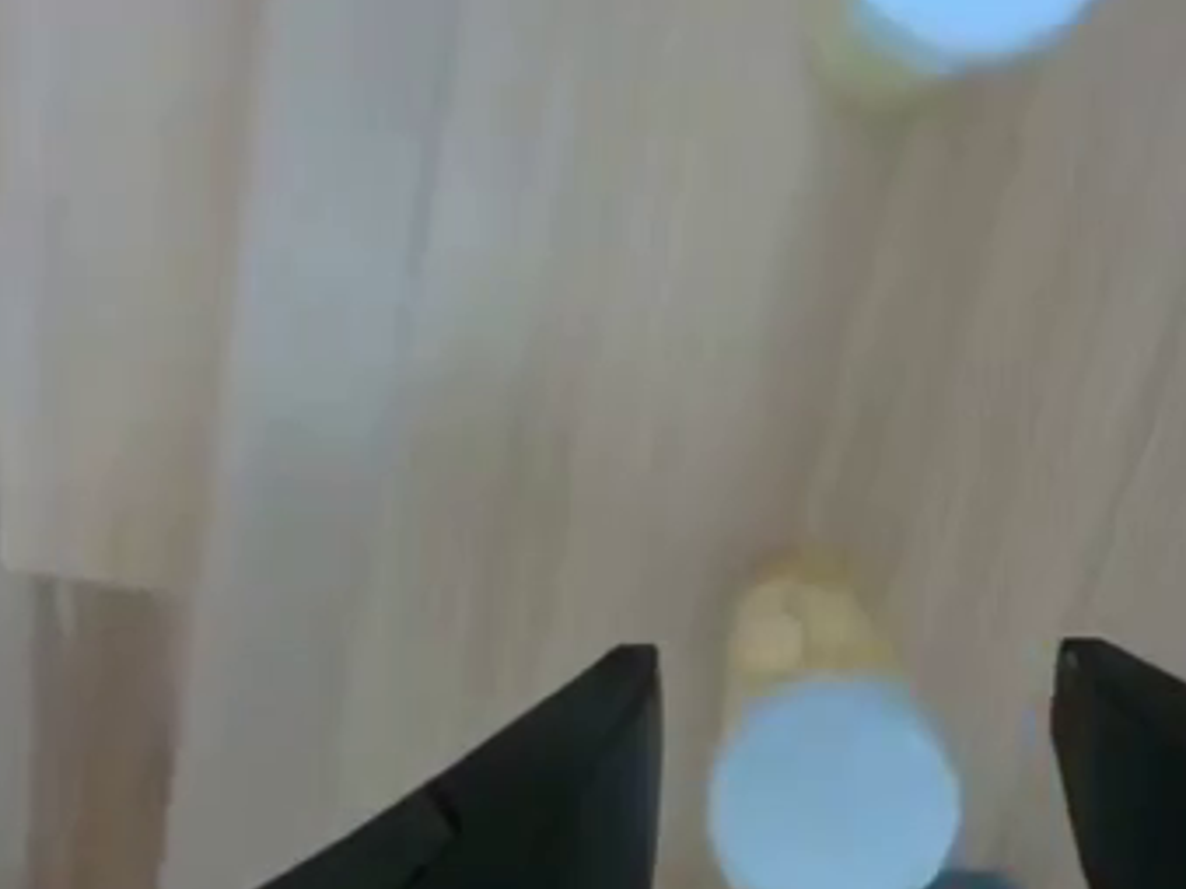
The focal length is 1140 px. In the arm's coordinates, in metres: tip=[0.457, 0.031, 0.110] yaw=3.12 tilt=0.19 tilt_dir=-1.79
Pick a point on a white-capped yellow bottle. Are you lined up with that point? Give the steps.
White-capped yellow bottle: at (827, 775)
Where the gripper would land: (850, 676)
Offset right in the image ≈ -0.003 m
Offset up in the image ≈ -0.010 m
Image right, in the arm's axes = (cos(yaw), sin(yaw)) = (cos(3.12), sin(3.12)) = (-1.000, 0.022)
Image up, in the arm's axes = (-sin(yaw), cos(yaw)) = (-0.022, -1.000)
Move = offset right · image right + offset up · image up = -0.003 · (-1.000, 0.022) + (-0.010) · (-0.022, -1.000) = (0.003, 0.010) m
New position = tip + move = (0.457, 0.031) + (0.003, 0.010) = (0.460, 0.041) m
Length of the move = √(0.003² + 0.010²) = 0.010 m
Lined up (within 0.02 m)? 0.010 < 0.02, so yes
